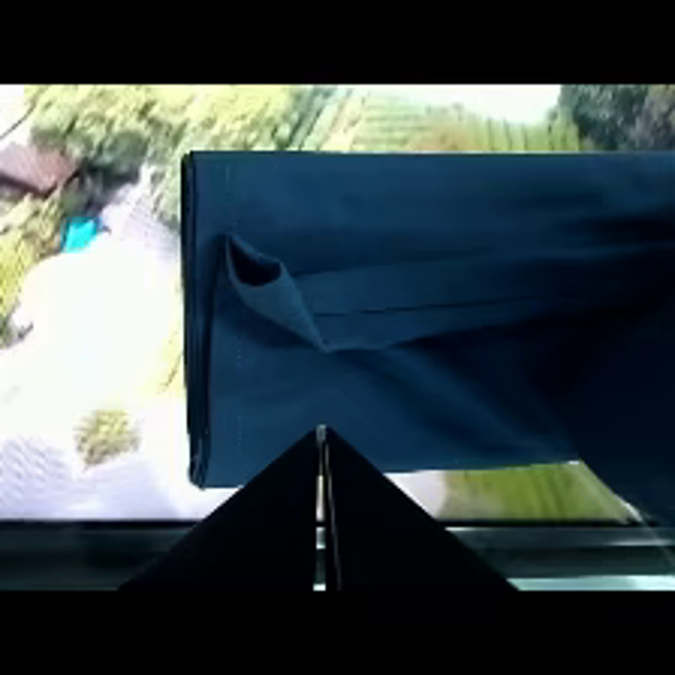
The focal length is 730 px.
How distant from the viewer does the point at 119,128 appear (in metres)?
0.304

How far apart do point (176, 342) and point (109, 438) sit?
2.19 inches

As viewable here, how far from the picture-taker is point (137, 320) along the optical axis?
0.328 m

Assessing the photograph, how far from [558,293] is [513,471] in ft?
0.356

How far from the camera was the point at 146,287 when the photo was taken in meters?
0.324

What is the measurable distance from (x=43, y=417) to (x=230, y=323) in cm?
9.5

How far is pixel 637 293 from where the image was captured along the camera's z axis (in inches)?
14.79

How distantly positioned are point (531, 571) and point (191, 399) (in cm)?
23.2

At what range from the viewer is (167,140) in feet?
1.019

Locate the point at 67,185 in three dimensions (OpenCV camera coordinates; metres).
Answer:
(-0.104, -0.069, 0.304)

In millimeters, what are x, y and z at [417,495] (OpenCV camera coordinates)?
(57, 81, 399)

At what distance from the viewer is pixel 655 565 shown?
45.9 centimetres

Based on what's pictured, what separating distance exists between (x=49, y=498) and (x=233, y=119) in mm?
194

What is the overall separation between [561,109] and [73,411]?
0.277m

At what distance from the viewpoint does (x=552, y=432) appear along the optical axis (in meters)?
0.391

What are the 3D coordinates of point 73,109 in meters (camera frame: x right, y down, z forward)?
(-0.099, -0.099, 0.298)

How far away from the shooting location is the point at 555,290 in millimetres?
366

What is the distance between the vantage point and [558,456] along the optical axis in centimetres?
40.2
